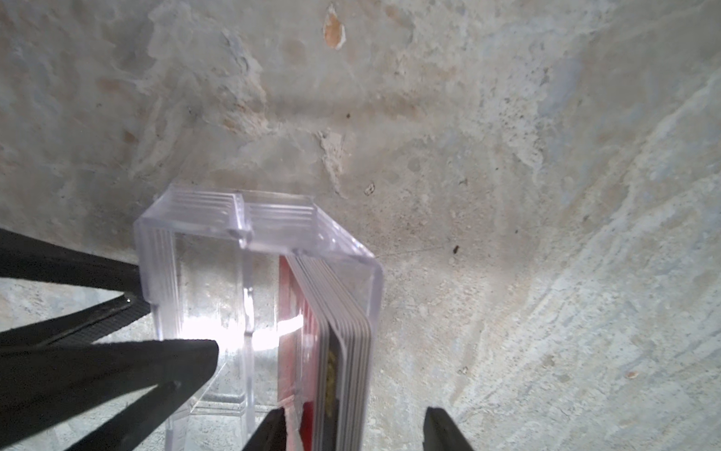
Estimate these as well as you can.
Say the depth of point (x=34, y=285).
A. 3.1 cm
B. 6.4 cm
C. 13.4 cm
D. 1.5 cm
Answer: C.
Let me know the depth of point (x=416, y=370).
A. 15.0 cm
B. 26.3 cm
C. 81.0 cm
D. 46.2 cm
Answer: A.
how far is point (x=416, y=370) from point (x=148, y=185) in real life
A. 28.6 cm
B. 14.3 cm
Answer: B.
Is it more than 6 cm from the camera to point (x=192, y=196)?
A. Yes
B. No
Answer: A.
